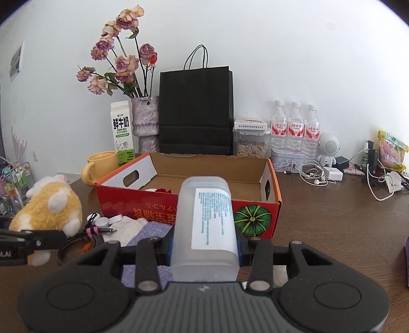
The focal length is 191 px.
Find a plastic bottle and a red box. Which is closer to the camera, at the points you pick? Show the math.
Plastic bottle: at (207, 225), depth: about 10.6 cm
Red box: at (140, 207), depth: about 30.7 cm
Comparison: 10.6 < 30.7
Closer: plastic bottle
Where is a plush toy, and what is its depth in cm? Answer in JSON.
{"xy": [49, 208], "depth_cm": 13.3}
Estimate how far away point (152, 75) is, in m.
0.627
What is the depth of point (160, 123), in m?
0.639
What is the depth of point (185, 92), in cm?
57.6
